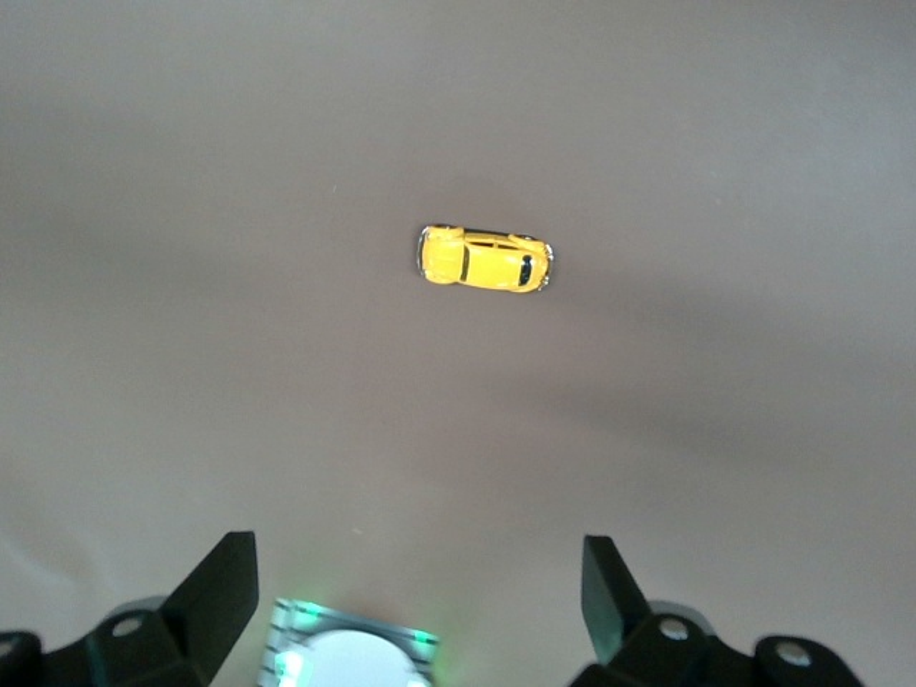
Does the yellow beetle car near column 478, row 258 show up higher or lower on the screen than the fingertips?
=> higher
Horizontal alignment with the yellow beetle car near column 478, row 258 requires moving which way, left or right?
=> right
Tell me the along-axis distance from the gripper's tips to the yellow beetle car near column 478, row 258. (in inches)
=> 12 inches
